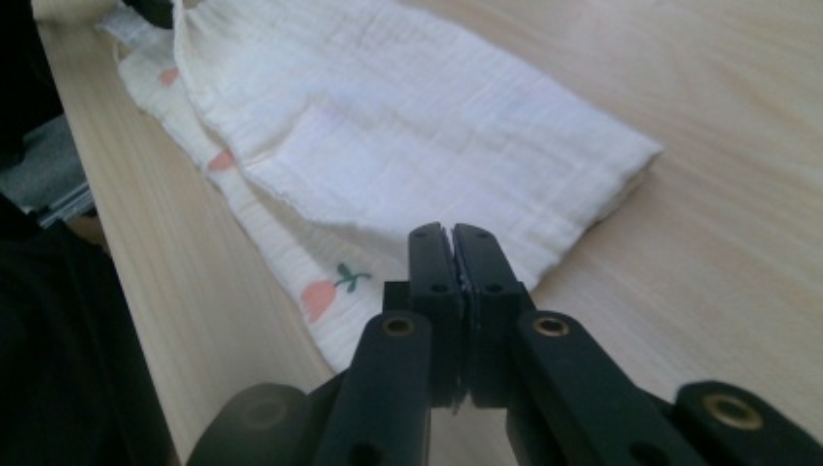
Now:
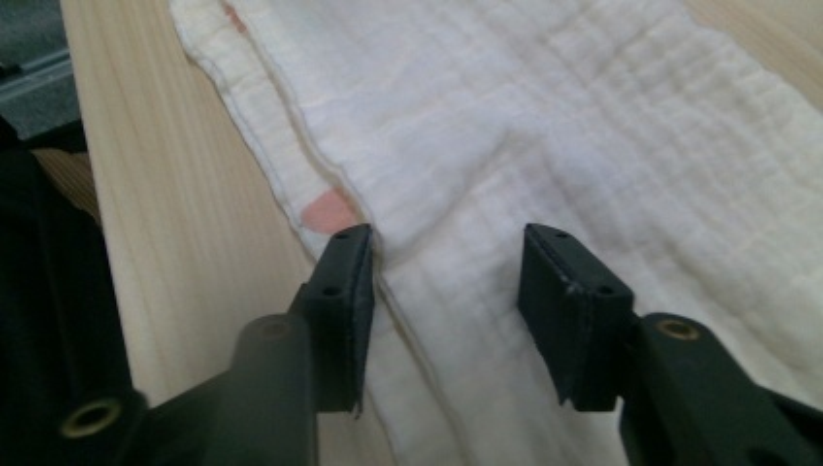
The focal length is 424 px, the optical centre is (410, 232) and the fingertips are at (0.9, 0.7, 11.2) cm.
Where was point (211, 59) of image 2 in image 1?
[152, 106]
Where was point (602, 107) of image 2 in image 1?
[362, 62]
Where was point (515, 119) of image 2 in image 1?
[316, 85]
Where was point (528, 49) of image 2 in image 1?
[323, 47]
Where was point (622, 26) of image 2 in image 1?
[363, 19]
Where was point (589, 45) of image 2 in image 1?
[350, 34]
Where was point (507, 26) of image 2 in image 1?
[311, 40]
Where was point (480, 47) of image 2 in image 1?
[298, 55]
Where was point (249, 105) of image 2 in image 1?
[175, 122]
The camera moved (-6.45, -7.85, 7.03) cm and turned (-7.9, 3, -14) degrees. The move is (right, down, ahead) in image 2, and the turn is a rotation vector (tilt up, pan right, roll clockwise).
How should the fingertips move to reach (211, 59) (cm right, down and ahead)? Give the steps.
In image 1: (152, 106)
Lens distortion: small
With the camera's turn undone = (152, 106) rotated by (7.9, -3, 14) degrees = (153, -35)
Parallax in y = -35 - 59 = -94 px
Pixels from centre = -35 - 232 = -267 px
Depth = (focal length × move down - pixels from centre × move ahead) / parallax = (424 × (-7.85) - (-267) × 7.03) / (-94) = (-3328.4 - (-1877.01)) / (-94) = -1451.39 / (-94) = 15.4 cm
Right of the camera = (x - centre x) × depth / focal length = (211 - 410) × 15.4 / 424 = -7.2 cm
Down from the camera = (y - centre y) × depth / focal length = (59 - 232) × 15.4 / 424 = -6.3 cm
Offset = (right, down, depth) - fingertips = (-7.2, -6.3, 15.4) - (0.9, 0.7, 11.2) = (-8.1, -7.0, 4.2) cm
Is that point where the fingertips would close? no
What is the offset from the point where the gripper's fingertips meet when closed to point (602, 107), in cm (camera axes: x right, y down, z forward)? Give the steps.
In image 1: (362, 62)
Lens distortion: small
With the camera's turn undone = (362, 62) rotated by (7.9, -3, 14) degrees = (389, -21)
Parallax in x = 389 - 602 = -213 px
Pixels from centre = 389 - 410 = -21 px
Depth = (focal length × move right - pixels from centre × move ahead) / parallax = (424 × (-6.45) - (-21) × 7.03) / (-213) = (-2734.8 - (-147.63)) / (-213) = -2587.17 / (-213) = 12.1 cm
Right of the camera = (x - centre x) × depth / focal length = (602 - 410) × 12.1 / 424 = 5.5 cm
Down from the camera = (y - centre y) × depth / focal length = (107 - 232) × 12.1 / 424 = -3.6 cm
Offset = (right, down, depth) - fingertips = (5.5, -3.6, 12.1) - (0.9, 0.7, 11.2) = (4.6, -4.3, 0.9) cm
Is that point where the fingertips would close? no
